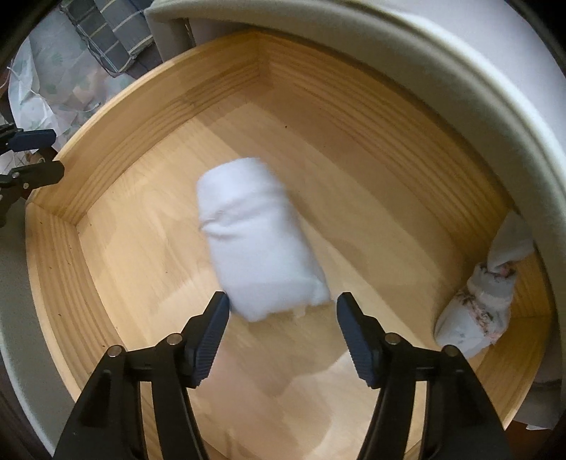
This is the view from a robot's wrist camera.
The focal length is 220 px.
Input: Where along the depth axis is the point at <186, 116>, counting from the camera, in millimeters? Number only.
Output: 162
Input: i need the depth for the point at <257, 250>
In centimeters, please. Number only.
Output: 10.1
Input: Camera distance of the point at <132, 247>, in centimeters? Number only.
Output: 12.8
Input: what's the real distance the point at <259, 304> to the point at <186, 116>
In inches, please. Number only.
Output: 6.9
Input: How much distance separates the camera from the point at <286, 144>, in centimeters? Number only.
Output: 15.0
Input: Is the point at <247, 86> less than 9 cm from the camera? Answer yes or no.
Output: No.
